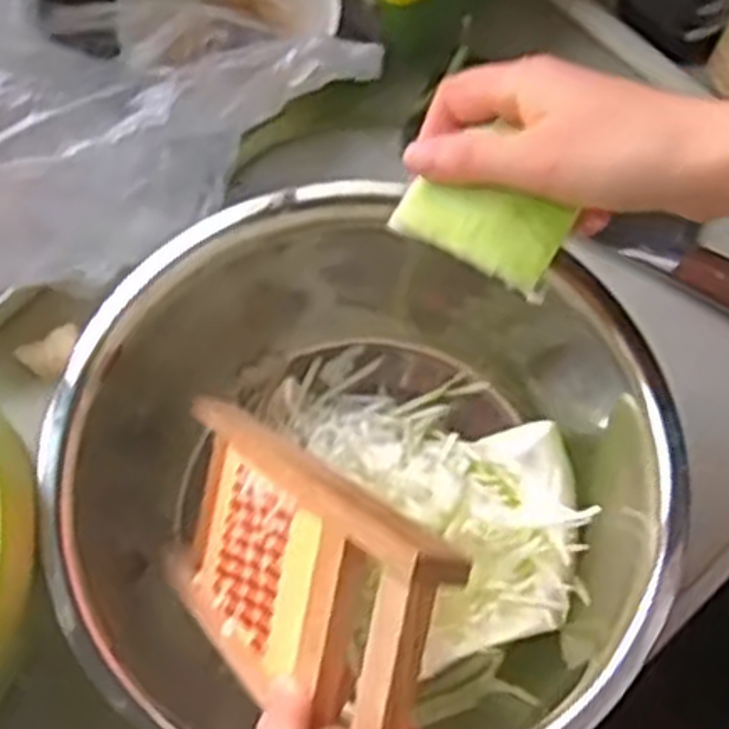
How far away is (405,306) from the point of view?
627mm

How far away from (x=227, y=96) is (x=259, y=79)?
0.017 meters

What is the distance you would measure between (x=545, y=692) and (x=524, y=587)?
65 millimetres

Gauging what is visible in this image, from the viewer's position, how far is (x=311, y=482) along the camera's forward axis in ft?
1.315

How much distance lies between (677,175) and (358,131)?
0.328m

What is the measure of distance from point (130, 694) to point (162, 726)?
0.021 metres

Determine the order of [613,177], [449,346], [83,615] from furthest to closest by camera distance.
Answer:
[449,346] → [83,615] → [613,177]

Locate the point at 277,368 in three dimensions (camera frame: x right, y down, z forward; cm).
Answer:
(-5.1, 0.3, 62.9)

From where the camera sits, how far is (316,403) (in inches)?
24.37

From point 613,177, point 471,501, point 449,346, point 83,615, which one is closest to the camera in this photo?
point 613,177

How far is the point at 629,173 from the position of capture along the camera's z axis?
0.399 m

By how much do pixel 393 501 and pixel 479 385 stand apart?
120 mm

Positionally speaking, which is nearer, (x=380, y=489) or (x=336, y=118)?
(x=380, y=489)

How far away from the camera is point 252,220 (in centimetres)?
53.7

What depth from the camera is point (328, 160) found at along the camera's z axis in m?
0.690

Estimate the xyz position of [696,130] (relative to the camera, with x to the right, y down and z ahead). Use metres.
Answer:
(0.117, -0.083, 0.387)

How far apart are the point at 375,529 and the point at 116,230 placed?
0.293 metres

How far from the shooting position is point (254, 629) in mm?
436

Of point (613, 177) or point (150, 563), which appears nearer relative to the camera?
point (613, 177)

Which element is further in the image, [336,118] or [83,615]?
[336,118]

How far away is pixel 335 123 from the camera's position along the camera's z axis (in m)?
0.688

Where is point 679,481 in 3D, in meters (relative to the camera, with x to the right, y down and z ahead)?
(0.144, 0.053, 0.492)

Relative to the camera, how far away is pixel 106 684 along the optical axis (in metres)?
0.469
